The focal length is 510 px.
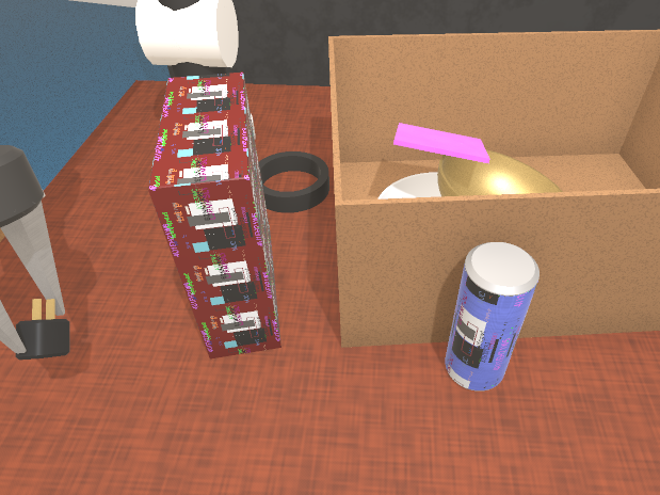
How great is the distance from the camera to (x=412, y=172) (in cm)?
66.0

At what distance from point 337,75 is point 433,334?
1.066 feet

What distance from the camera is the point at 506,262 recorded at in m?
0.355

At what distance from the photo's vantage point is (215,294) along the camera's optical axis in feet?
1.352

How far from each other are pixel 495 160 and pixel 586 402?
0.873 ft

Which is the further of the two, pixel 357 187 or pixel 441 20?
pixel 441 20

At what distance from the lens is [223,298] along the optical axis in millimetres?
416

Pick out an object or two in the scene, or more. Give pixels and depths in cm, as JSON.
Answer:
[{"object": "tile", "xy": [440, 143], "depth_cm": 51.1}, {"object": "box", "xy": [216, 212], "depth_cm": 35.6}, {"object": "can", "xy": [489, 314], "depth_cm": 35.7}]

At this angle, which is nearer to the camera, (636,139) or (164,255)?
(164,255)

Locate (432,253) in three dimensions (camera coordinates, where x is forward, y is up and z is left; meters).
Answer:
(0.388, -0.004, -0.080)

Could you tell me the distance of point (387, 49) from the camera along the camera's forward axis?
1.885 feet

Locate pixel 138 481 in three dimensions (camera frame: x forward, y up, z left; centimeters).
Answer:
(39.4, -17.7, 14.4)

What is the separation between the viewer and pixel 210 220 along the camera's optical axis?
359 mm

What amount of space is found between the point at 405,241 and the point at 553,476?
0.213 metres

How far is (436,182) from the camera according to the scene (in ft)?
1.971

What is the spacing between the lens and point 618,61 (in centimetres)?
58.4

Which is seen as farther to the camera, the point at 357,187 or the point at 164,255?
the point at 357,187

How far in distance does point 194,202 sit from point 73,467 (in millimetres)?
234
